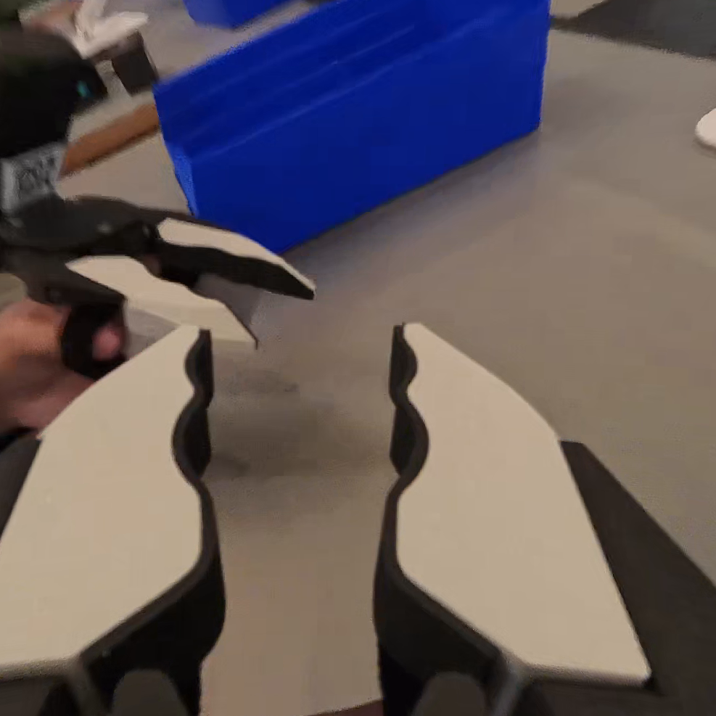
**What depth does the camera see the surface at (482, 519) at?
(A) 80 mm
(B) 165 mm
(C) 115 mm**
A

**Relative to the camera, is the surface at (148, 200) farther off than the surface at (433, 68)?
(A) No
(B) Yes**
B

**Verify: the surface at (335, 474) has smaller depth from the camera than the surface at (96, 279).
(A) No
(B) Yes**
A

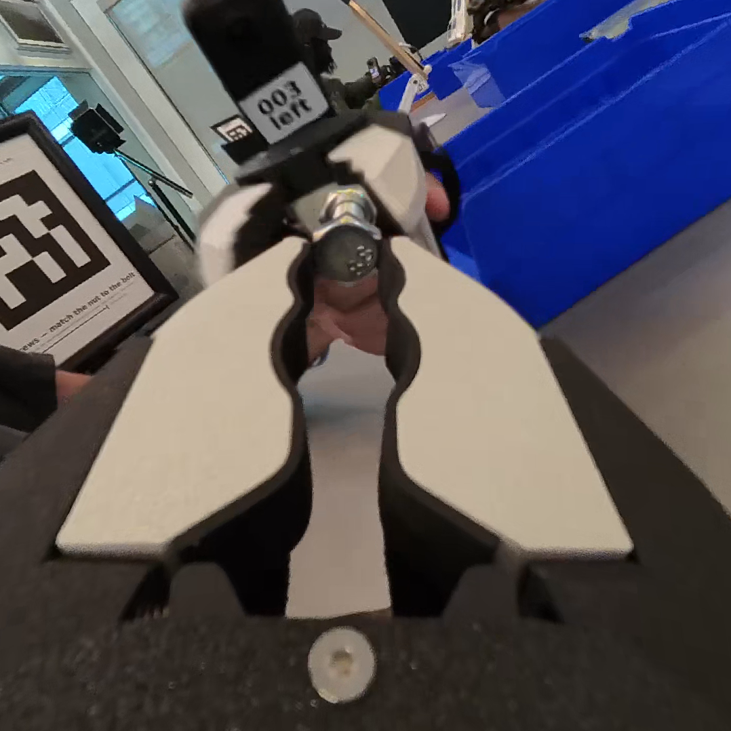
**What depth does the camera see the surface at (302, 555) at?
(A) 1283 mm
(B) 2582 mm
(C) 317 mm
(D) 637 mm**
C

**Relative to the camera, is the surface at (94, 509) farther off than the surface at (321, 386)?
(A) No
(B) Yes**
A

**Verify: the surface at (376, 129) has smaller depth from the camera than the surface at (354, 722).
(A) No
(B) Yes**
A

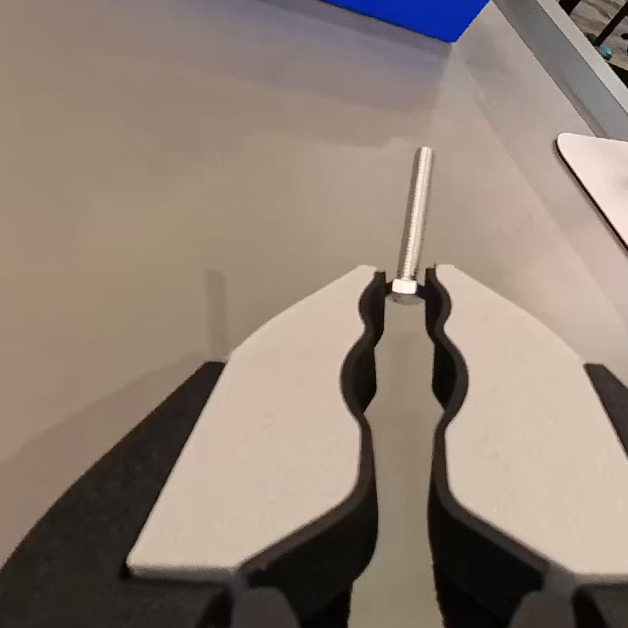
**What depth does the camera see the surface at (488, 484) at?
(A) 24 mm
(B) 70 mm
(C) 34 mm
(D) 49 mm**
B

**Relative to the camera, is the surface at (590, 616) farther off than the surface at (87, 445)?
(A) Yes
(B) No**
B

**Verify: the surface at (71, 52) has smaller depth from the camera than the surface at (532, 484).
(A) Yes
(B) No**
B

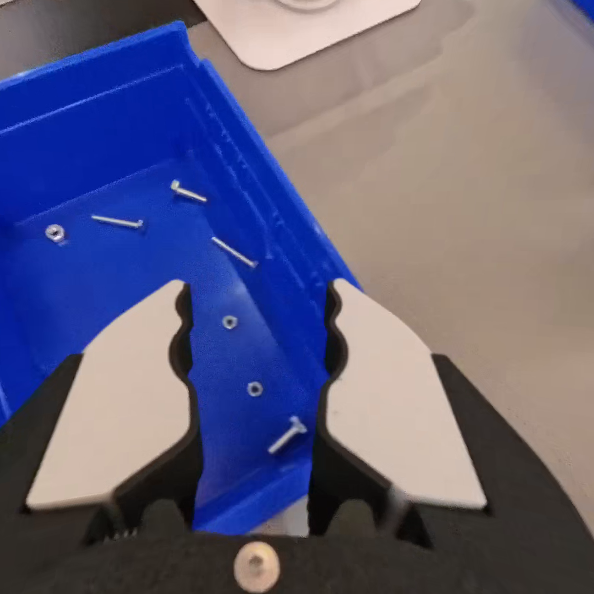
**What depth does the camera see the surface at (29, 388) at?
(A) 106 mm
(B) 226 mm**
B

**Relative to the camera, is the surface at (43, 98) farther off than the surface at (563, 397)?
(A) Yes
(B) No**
B

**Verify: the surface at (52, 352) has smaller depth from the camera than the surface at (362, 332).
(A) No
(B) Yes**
A

